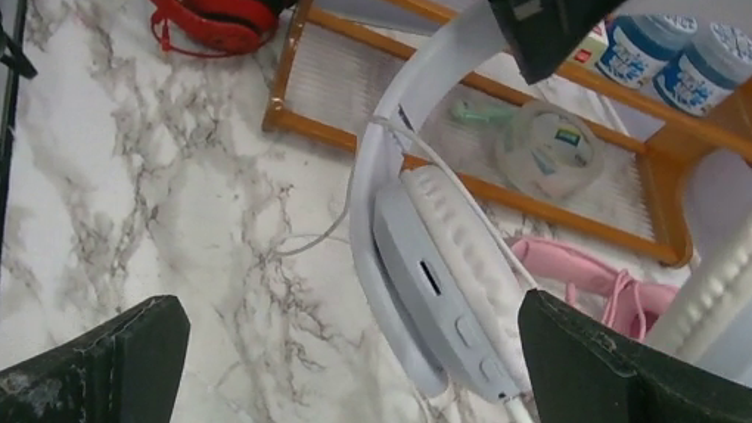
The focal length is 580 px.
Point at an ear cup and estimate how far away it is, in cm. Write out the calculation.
Position in the image: (475, 261)
Opposite edges: (457, 286), (503, 260)
Span in the image = √((503 − 457)² + (286 − 260)²) = 53 px
Real span ≈ 1.8 cm
Depth = focal length × real span ÷ span in the image = 580 × 1.8 ÷ 53 = 19.7 cm
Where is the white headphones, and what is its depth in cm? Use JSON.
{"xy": [443, 288], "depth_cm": 18.4}
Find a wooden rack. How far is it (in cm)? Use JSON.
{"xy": [743, 126], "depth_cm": 60.7}
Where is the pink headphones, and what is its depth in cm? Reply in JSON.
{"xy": [636, 305], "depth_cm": 50.0}
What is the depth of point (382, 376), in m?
0.46
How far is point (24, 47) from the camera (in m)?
0.49
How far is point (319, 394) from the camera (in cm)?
43.0
